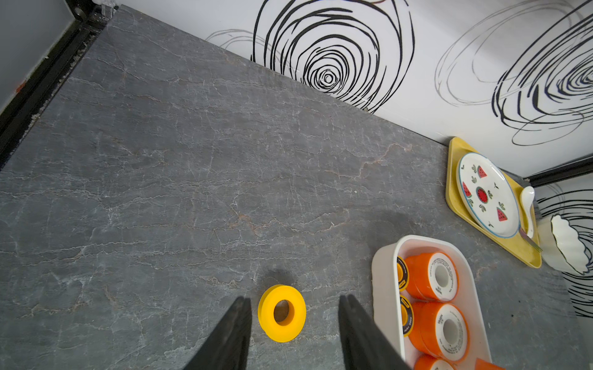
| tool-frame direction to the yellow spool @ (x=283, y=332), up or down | down |
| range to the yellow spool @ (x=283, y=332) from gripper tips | 19.0cm |
